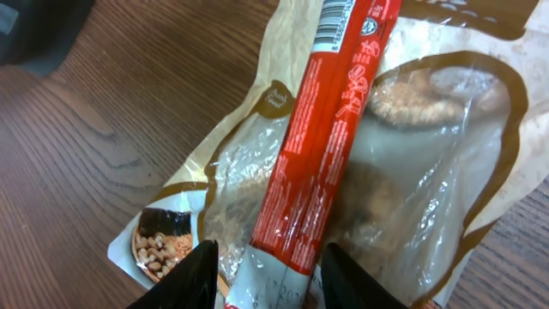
Am I, at my fingertips, closer than 100 mm to the tan-and-brown snack pouch near 449,160? -> Yep
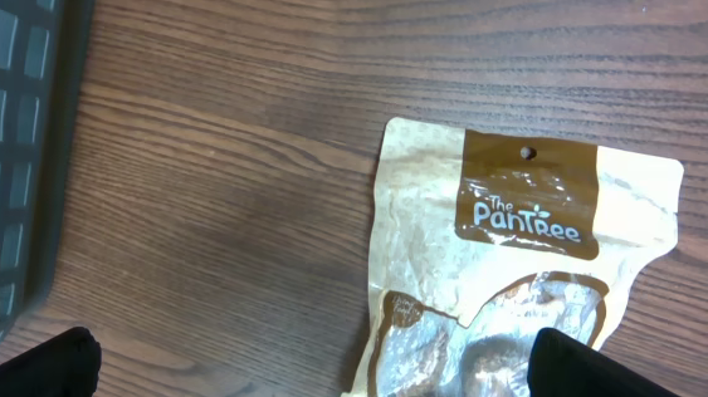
Am I, at my fingertips, closer than 280 mm to the tan-and-brown snack pouch near 527,220? -> Yep
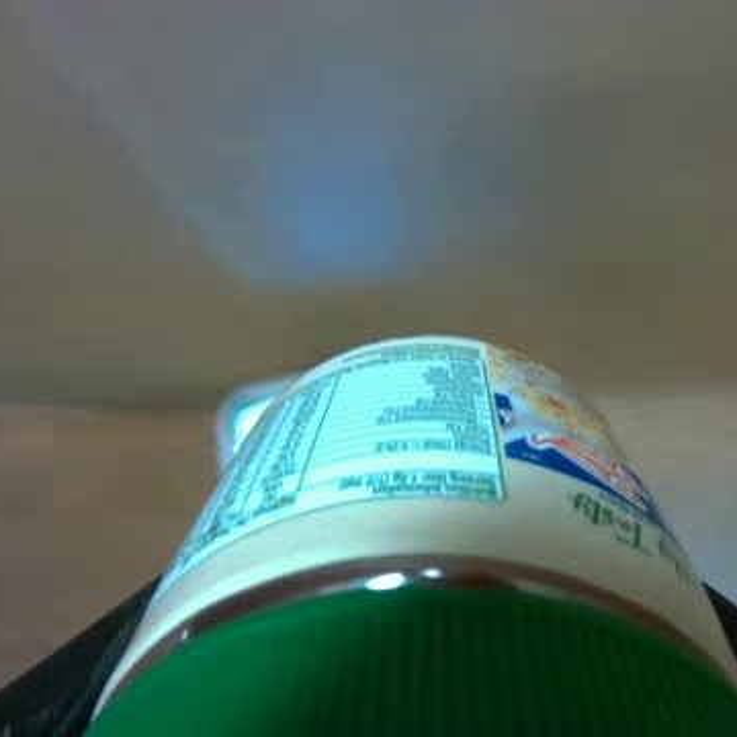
Am I, at my fingertips, closer than 100 mm to the green lid near 408,662? -> Yep
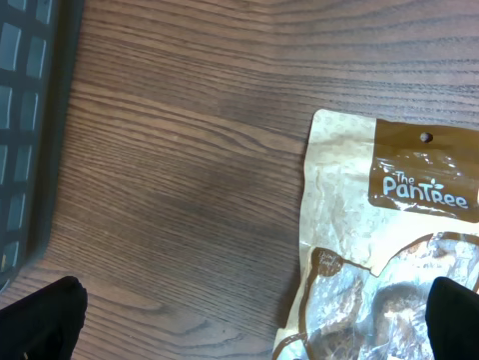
Am I, at my fingertips, closer than 78 mm to the tan-and-brown snack pouch near 423,195? -> Nope
